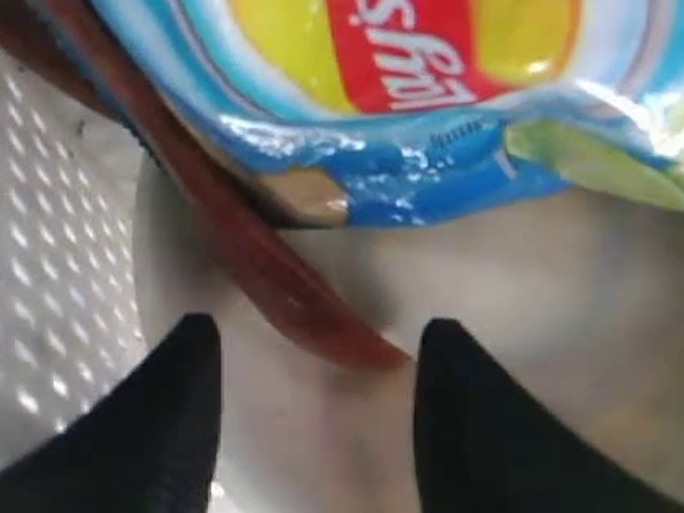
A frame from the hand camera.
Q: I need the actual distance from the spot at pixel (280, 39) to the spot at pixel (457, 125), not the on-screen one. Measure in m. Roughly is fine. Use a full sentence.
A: The distance separating the spot at pixel (280, 39) and the spot at pixel (457, 125) is roughly 0.03 m.
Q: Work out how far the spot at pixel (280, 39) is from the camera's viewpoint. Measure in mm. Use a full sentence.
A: The estimated depth of the spot at pixel (280, 39) from the camera is 97 mm.
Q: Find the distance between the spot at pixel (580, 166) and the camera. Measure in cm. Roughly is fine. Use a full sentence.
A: In this image, the depth of the spot at pixel (580, 166) is roughly 11 cm.
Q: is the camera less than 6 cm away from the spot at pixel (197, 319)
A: nope
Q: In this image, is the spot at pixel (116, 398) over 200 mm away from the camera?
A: nope
